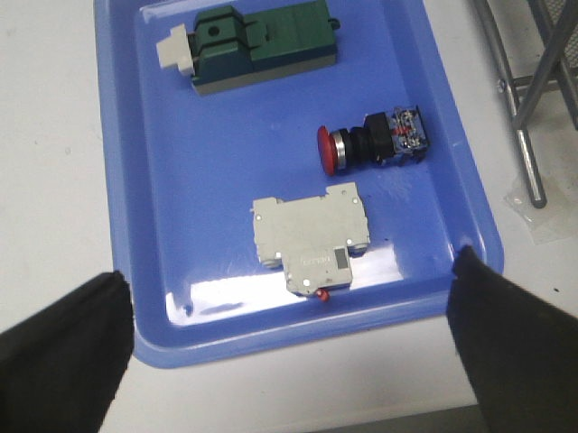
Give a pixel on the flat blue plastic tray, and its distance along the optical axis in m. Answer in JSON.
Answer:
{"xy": [144, 225], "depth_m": 0.337}

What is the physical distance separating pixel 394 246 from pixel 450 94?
118 millimetres

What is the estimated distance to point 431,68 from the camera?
0.330 m

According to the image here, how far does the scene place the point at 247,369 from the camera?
31.3 cm

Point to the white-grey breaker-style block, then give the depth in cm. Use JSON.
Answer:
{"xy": [312, 236], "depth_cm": 29.7}

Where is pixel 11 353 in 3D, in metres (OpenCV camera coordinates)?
(-0.039, 0.022, 0.062)

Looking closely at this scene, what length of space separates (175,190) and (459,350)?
0.289 m

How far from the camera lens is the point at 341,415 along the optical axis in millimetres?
299

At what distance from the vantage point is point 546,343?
0.230 feet

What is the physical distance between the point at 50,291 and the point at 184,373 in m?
0.127

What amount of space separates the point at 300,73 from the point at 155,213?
0.538 feet

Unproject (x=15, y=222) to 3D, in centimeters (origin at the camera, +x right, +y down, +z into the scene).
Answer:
(-22.5, 2.1, 36.6)

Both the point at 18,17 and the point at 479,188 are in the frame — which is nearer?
the point at 479,188

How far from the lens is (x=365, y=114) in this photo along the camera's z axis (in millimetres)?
355

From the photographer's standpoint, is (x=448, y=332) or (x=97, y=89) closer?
(x=448, y=332)

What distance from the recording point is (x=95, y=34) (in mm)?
408

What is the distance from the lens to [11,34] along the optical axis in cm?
41.9

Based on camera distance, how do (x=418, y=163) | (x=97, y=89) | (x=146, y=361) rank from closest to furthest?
(x=146, y=361), (x=418, y=163), (x=97, y=89)

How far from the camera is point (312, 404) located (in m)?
0.303
